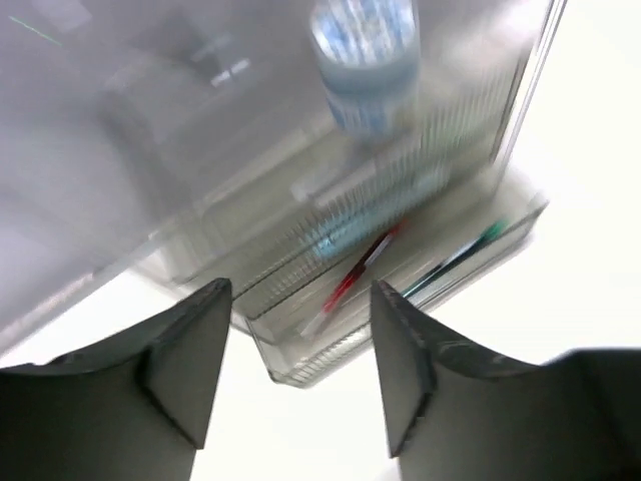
Of the two, the teal pen at (456, 256) and the blue-and-white patterned roll at (366, 60), which one is farther back? Tell me briefly.
The teal pen, by depth.
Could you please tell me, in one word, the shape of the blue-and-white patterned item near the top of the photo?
Cylindrical
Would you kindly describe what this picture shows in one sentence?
A black two-fingered gripper is held over a white surface in front of a clear plastic organiser, with red and teal pen-like items in its open lower compartment and a blue-and-white patterned item above.
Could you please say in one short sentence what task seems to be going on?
The gripper seems to be reaching towards an open clear drawer holding pen-like items.
